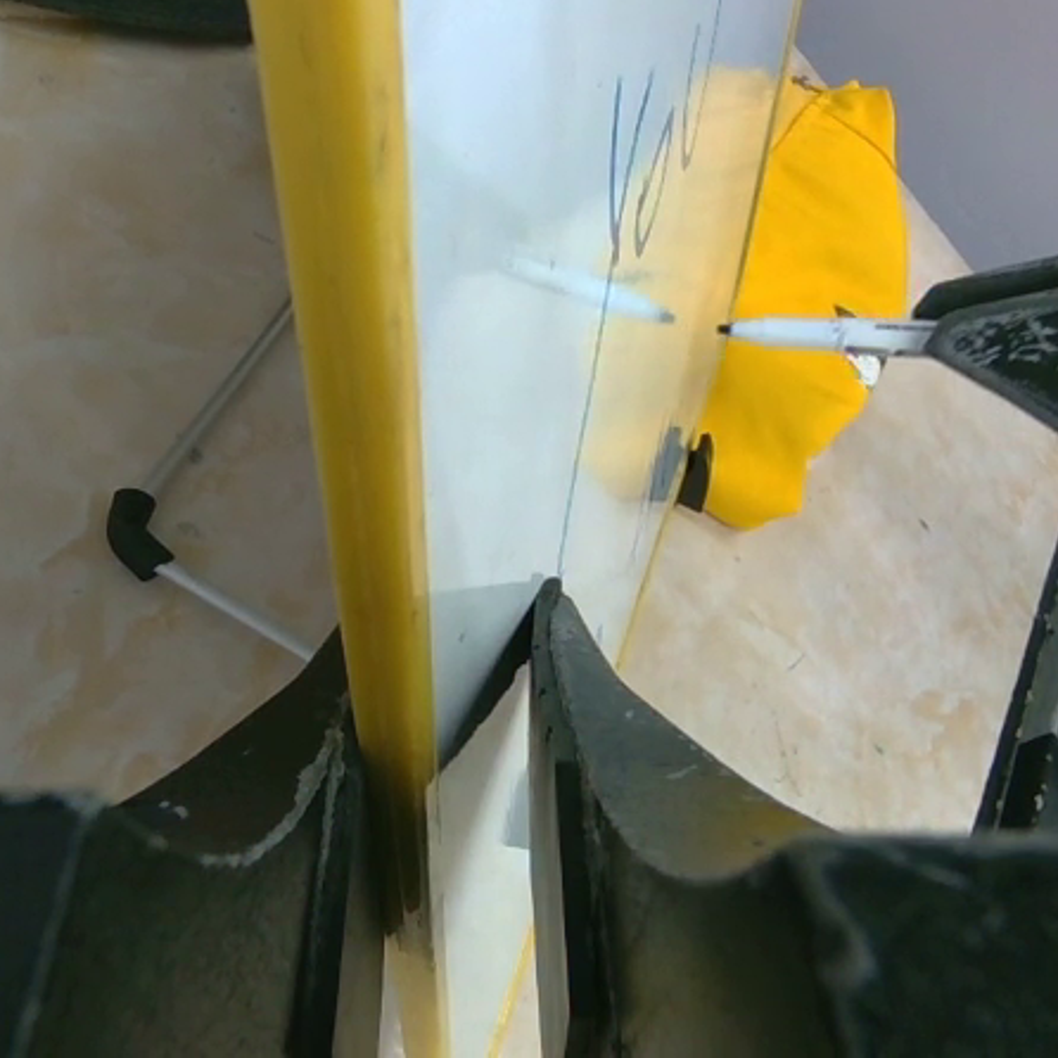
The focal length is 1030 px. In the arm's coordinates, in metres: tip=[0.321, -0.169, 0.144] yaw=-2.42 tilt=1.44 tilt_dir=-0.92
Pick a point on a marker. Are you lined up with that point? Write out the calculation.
Marker: at (843, 335)
Spot straight below the gripper: (458, 621)
Offset right in the image ≈ 0.130 m
Offset up in the image ≈ 0.120 m
Image right, in the arm's axes = (cos(yaw), sin(yaw)) = (cos(-2.42), sin(-2.42)) = (-0.751, -0.661)
Image up, in the arm's axes = (-sin(yaw), cos(yaw)) = (0.661, -0.751)
Move = offset right · image right + offset up · image up = 0.130 · (-0.751, -0.661) + 0.120 · (0.661, -0.751) = (-0.018, -0.176) m
Target = tip + move = (0.321, -0.169) + (-0.018, -0.176) = (0.303, -0.345) m
Distance to move = √((-0.018)² + (-0.176)²) = 0.177 m
Lined up (within 0.02 m)? 0.177 ≥ 0.02, so no
